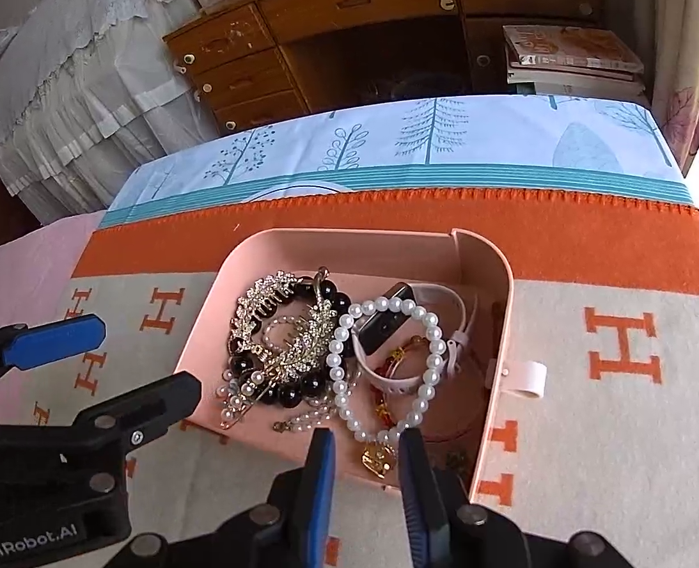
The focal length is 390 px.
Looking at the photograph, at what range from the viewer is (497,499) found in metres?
0.16

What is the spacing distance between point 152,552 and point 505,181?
294mm

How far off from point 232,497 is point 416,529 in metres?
0.17

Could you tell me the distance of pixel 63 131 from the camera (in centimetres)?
118.1

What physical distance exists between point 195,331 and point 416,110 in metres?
0.28

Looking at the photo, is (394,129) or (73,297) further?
(73,297)

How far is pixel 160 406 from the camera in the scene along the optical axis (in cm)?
12.0

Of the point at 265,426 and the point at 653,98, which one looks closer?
the point at 265,426

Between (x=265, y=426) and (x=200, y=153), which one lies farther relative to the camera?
(x=200, y=153)

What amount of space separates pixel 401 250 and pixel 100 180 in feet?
5.38

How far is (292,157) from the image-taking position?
37.1 centimetres

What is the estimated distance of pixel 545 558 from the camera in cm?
5.5

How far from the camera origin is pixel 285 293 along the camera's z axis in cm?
24.7

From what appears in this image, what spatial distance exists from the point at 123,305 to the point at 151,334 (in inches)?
2.75

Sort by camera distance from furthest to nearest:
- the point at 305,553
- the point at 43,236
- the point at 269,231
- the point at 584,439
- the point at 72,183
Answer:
1. the point at 72,183
2. the point at 43,236
3. the point at 269,231
4. the point at 584,439
5. the point at 305,553

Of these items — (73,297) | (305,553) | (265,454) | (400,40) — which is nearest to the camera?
(305,553)

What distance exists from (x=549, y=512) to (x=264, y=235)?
23.1 cm

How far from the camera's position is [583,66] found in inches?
20.53

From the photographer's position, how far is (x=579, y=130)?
0.28 meters

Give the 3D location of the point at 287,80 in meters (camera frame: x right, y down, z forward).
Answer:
(-0.185, -0.606, 1.039)

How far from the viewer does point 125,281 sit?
0.36 metres

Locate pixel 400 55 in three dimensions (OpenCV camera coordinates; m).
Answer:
(0.156, -0.752, 1.116)

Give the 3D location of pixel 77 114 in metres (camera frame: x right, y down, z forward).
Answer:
(-1.024, -0.683, 1.117)
